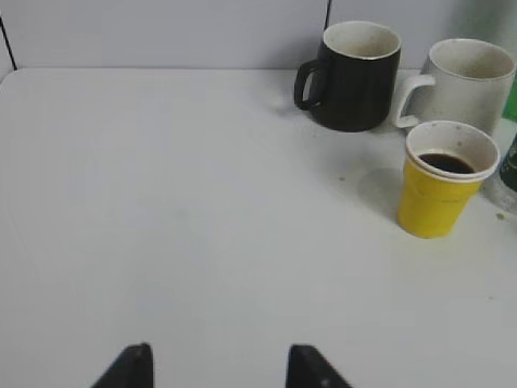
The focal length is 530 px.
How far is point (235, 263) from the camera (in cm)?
46.0
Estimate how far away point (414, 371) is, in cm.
38.9
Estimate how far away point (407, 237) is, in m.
0.482
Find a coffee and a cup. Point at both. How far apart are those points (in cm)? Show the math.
Coffee: at (449, 163), depth ≈ 46.4 cm
Cup: at (352, 71), depth ≈ 54.1 cm
Gap across the image ≈ 12.1 cm
Depth gap = 54.1 - 46.4 = 7.7 cm
Distance = √(gap across the image² + depth gap²) = √(12.1² + 7.7²) = 14.3 cm
